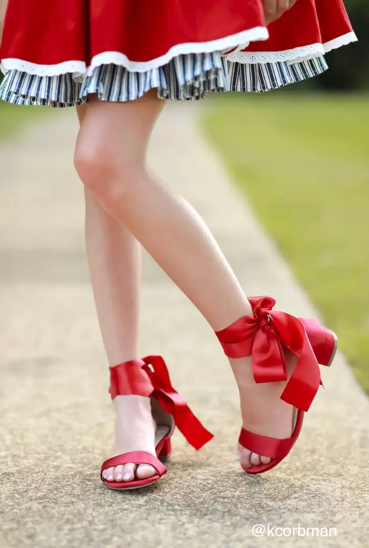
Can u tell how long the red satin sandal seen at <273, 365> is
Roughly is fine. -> Approximately 24cm.
